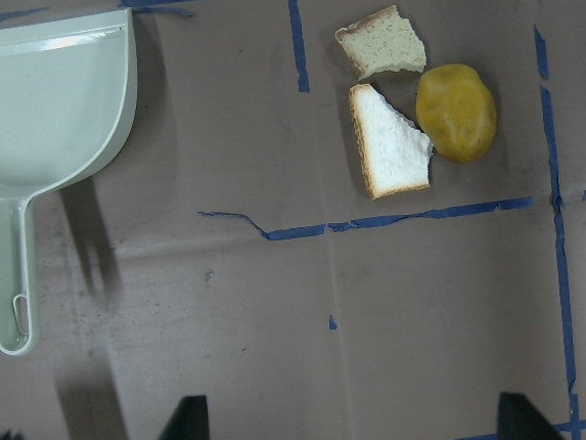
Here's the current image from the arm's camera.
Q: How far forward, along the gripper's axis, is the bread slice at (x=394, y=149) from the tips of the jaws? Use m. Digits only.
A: 0.308
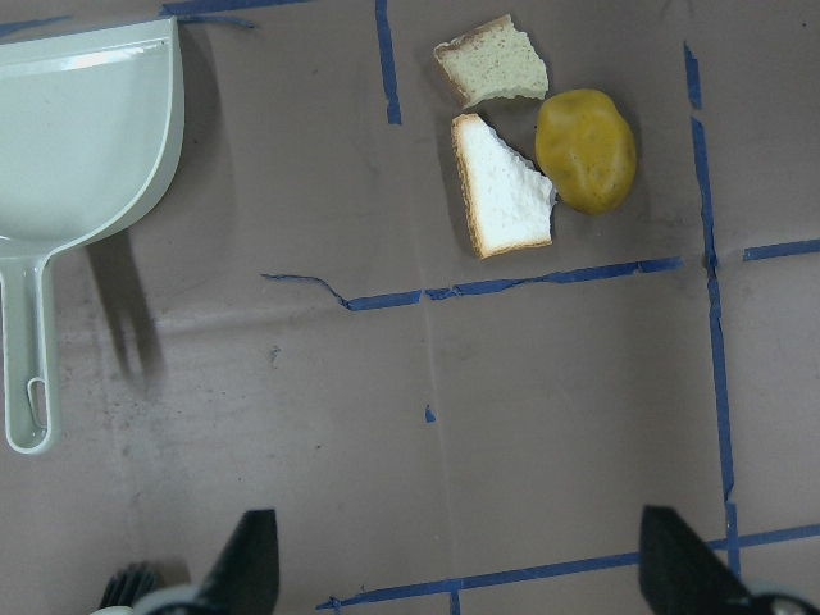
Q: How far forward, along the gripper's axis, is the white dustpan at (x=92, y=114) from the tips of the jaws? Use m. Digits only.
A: 0.307
